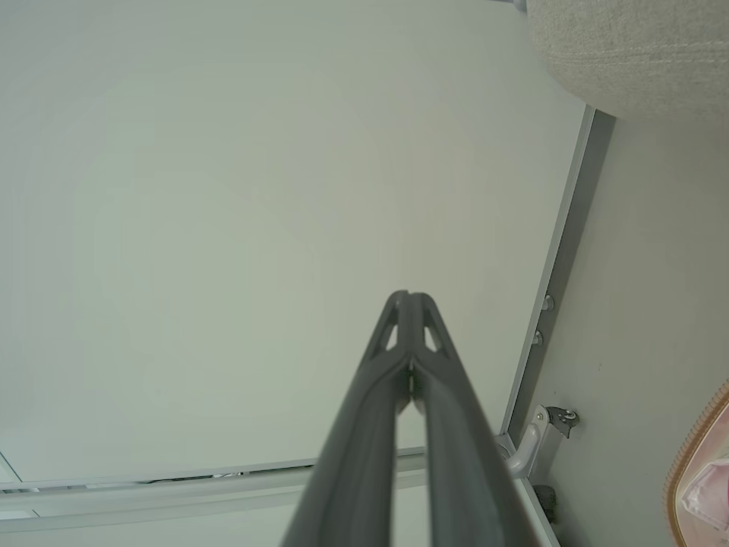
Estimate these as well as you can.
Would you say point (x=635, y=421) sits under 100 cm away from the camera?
yes
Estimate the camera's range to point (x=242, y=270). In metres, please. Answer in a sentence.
Point (x=242, y=270) lies at roughly 0.650 m from the camera.
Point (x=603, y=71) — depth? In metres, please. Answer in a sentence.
The range from the camera to point (x=603, y=71) is 0.221 m.
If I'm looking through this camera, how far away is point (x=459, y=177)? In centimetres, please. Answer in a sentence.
The camera is separated from point (x=459, y=177) by 61.5 cm.
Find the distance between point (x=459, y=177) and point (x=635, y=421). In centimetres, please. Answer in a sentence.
Measured point to point, point (x=459, y=177) and point (x=635, y=421) are 50.5 cm apart.
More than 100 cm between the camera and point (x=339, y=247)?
no
